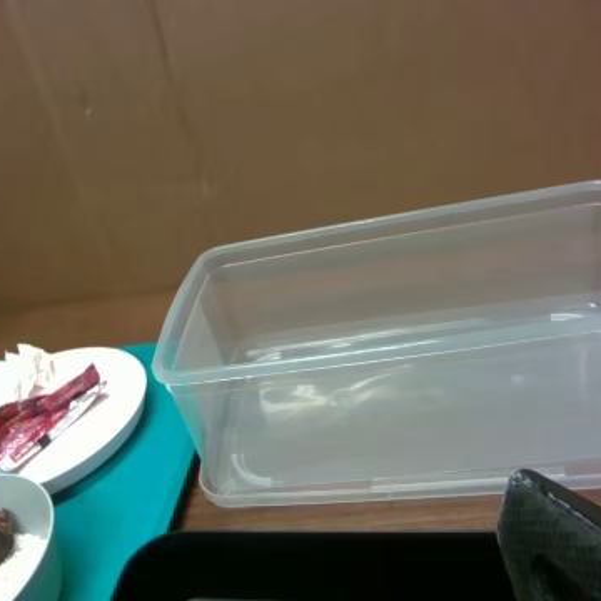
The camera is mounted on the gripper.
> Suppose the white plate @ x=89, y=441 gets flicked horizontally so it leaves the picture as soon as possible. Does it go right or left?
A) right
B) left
B) left
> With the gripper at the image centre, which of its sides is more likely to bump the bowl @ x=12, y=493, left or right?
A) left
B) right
A) left
